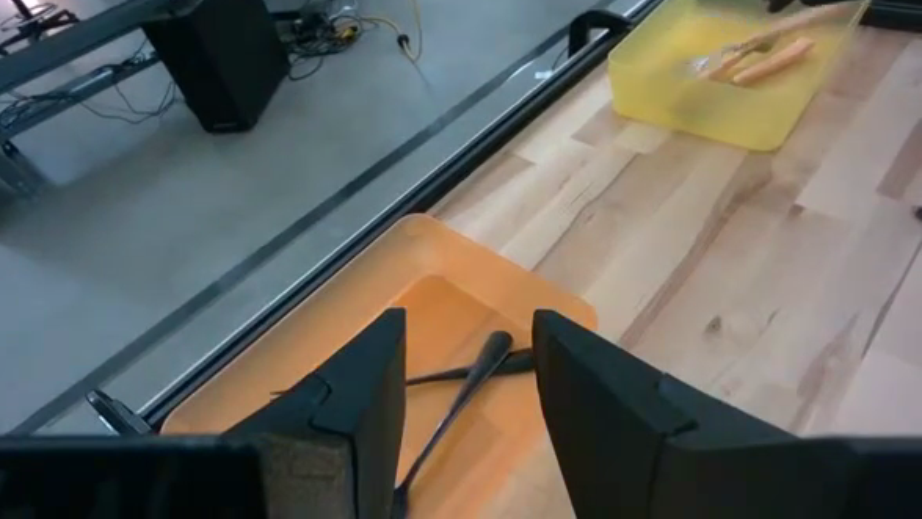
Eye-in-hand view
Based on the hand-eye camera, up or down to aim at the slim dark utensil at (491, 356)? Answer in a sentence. Seen from the hand camera, aiming at the slim dark utensil at (491, 356) calls for a shift down.
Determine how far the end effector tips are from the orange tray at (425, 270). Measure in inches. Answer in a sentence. The gap from the gripper tips to the orange tray at (425, 270) is around 14.0 inches.
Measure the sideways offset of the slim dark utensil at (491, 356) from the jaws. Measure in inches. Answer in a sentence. The left-right offset of the slim dark utensil at (491, 356) with respect to the end effector is 1.6 inches to the right.
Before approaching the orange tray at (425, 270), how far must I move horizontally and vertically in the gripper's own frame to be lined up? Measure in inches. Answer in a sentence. In gripper coordinates, pointing the fingers straight at the orange tray at (425, 270) calls for a shift of 0.4 inches to the left and 5.0 inches down.
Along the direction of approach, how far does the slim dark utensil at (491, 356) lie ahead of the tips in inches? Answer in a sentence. The gripper's remaining advance to be level with the slim dark utensil at (491, 356) is 9.6 inches.
